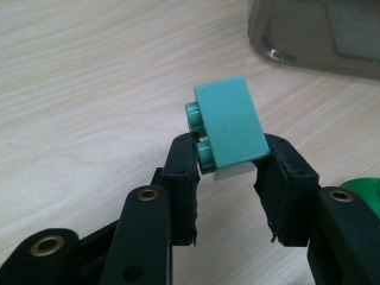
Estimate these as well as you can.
**Question:** What's the camera's distance to the teal brick seen at (231,121) (mm)?
**Answer:** 90 mm

**Question:** How far is pixel (367,169) from me, looking through this camera (mm)?
**Answer:** 154 mm

**Question:** From the camera, how far is pixel (193,38) (mm)?
**Answer:** 201 mm

**Question:** How far into the scene is pixel (326,194), counting from the camera (mm)?
**Answer:** 69 mm

**Question:** From this vantage point, how far off is pixel (366,156) (mm)?
**Answer:** 158 mm

**Question:** How far is pixel (277,172) from me, looking through this camera (mm)?
**Answer:** 81 mm

**Question:** What's the camera's distance to pixel (329,75) (mm)?
**Answer:** 191 mm

**Question:** Depth reading at pixel (6,215) (mm)?
**Answer:** 131 mm

